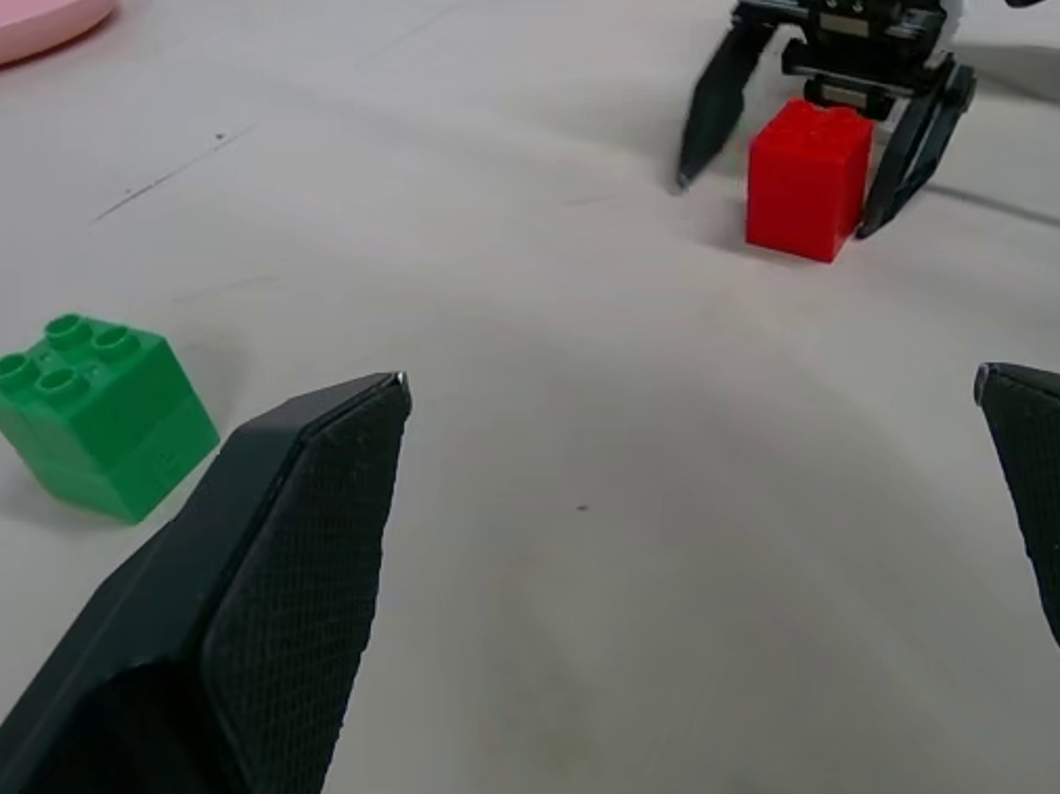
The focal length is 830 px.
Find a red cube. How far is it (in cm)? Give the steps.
Position in the image: (807, 179)
Endpoints: (793, 253), (818, 104)
Span in pixels = √((818 - 793)² + (253 - 104)²) = 151 px
Actual span ≈ 4.8 cm
Distance from the camera = focal length × actual span / span in pixels = 830 × 4.8 / 151 = 26.4 cm
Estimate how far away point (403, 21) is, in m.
0.49
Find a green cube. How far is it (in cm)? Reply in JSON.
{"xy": [80, 415], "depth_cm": 18.6}
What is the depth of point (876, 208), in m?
0.28
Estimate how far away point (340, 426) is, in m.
0.08
